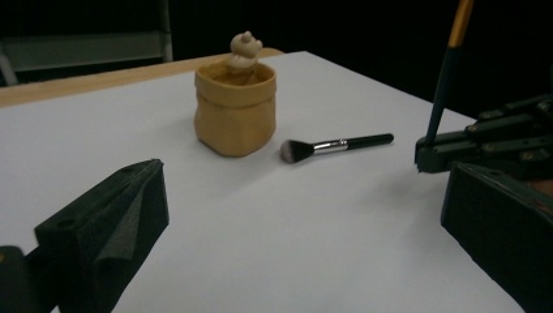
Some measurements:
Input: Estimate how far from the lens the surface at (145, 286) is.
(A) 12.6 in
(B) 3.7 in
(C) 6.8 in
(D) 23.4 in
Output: C
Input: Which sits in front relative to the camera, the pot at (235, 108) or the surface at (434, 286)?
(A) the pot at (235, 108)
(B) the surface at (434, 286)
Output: B
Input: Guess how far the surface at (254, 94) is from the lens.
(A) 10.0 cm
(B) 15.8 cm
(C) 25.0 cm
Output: C
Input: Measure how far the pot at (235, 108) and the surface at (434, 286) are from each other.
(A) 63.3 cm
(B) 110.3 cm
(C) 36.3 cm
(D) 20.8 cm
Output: D
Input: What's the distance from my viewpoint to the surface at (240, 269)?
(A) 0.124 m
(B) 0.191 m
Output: B
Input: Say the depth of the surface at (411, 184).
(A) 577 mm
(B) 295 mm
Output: B
